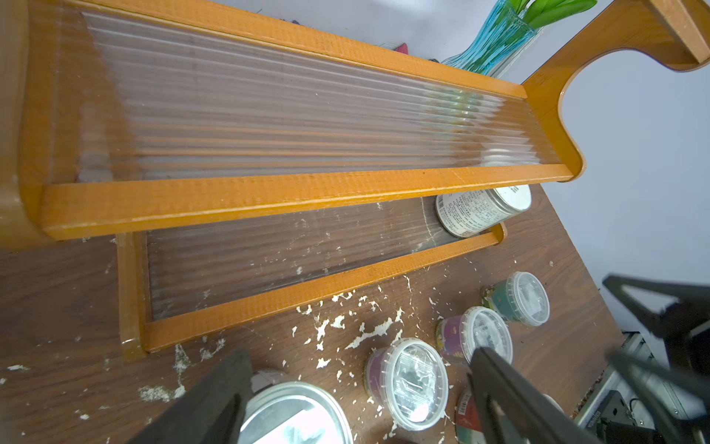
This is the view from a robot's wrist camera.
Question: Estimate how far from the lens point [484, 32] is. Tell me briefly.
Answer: 0.420 meters.

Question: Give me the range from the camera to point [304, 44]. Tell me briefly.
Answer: I'd estimate 0.191 meters.

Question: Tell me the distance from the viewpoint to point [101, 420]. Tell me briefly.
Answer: I'd say 0.181 meters.

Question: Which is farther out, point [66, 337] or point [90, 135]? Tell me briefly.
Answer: Point [66, 337] is deeper.

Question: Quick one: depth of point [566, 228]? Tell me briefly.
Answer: That's 0.641 meters.

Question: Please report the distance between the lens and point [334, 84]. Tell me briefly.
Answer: It's about 0.195 meters away.

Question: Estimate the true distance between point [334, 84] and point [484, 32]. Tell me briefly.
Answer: It comes to 0.379 meters.

